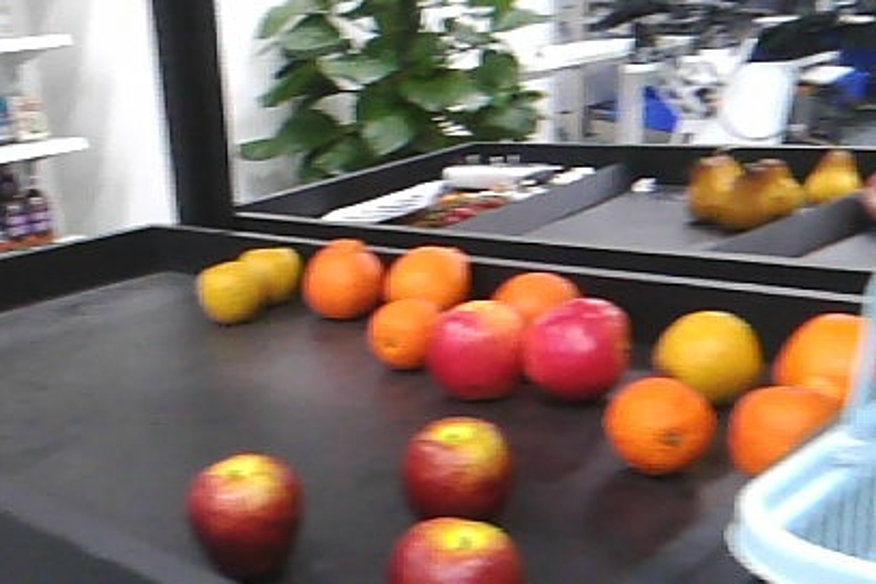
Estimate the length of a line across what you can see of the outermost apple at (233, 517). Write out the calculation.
Physical size ≈ 7.2 cm
Endpoints: (190, 517), (299, 517)
Apparent size = 299 - 190 = 109 px
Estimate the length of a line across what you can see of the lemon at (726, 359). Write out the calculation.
Physical size ≈ 8.6 cm
Endpoints: (670, 325), (757, 379)
Apparent size = √((757 - 670)² + (379 - 325)²) = 102 px
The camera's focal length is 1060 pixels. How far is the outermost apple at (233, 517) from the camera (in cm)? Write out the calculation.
Depth = focal length × physical size / apparent size = 1060 × 7.2 / 109 = 70.0 cm
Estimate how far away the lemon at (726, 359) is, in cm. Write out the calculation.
Depth = focal length × physical size / apparent size = 1060 × 8.6 / 102 = 89.4 cm
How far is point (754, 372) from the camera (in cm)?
91.6
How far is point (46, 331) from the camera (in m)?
1.38
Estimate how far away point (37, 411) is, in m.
1.09
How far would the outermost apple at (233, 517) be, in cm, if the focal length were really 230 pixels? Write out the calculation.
Depth = focal length × physical size / apparent size = 230 × 7.2 / 109 = 15.2 cm
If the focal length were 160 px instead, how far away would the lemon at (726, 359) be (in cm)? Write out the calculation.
Depth = focal length × physical size / apparent size = 160 × 8.6 / 102 = 13.5 cm
